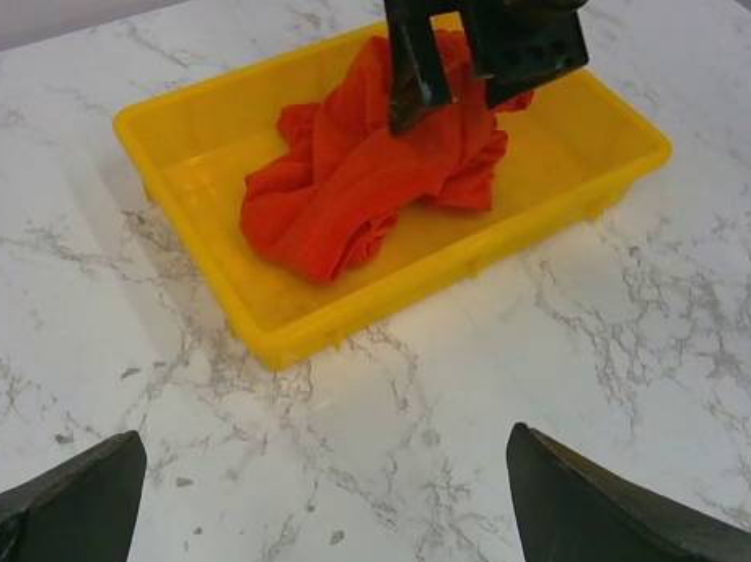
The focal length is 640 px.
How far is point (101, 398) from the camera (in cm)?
43.6
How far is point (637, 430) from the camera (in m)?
0.440
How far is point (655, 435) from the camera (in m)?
0.439
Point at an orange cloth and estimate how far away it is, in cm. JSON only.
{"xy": [318, 209], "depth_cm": 45.0}
